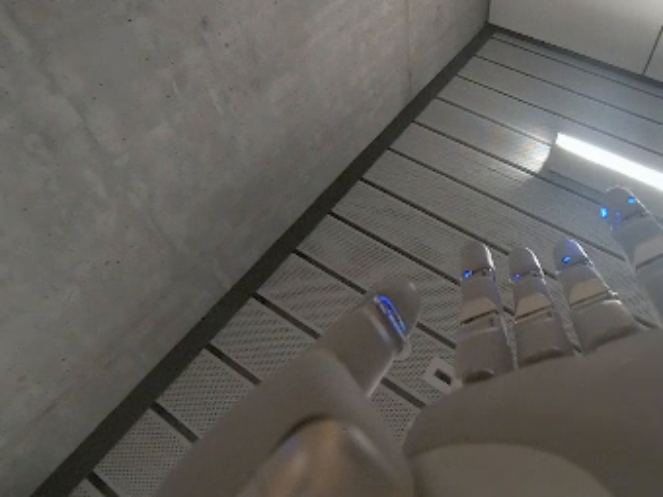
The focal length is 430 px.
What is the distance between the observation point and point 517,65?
83.59 inches

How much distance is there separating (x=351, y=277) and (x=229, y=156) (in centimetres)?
53.0

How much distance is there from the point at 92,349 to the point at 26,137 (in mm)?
517

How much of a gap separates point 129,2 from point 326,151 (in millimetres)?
776

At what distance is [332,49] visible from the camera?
1486 mm

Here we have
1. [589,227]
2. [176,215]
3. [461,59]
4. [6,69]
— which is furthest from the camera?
[461,59]

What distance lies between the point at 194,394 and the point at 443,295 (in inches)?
32.01

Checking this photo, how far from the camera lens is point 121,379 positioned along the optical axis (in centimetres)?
138.4

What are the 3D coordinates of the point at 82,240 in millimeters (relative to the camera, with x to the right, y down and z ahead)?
(-525, -16, 1139)

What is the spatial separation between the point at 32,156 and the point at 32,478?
0.77m

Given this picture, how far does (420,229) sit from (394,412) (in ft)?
2.08

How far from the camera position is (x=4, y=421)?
46.57 inches

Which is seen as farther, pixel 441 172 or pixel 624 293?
pixel 441 172

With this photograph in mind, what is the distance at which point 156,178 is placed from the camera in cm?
120.7

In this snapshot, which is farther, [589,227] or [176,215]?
[589,227]

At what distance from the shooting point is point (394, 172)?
5.918 ft

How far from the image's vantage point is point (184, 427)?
4.548 feet

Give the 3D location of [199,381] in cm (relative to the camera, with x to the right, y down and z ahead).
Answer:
(-37.2, 37.1, 146.0)

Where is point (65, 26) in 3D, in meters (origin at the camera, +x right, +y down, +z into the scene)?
(-0.464, -0.375, 0.948)

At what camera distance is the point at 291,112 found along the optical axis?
4.783ft

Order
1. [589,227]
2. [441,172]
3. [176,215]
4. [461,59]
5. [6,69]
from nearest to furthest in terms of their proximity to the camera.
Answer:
1. [6,69]
2. [176,215]
3. [589,227]
4. [441,172]
5. [461,59]

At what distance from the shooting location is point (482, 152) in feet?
5.91
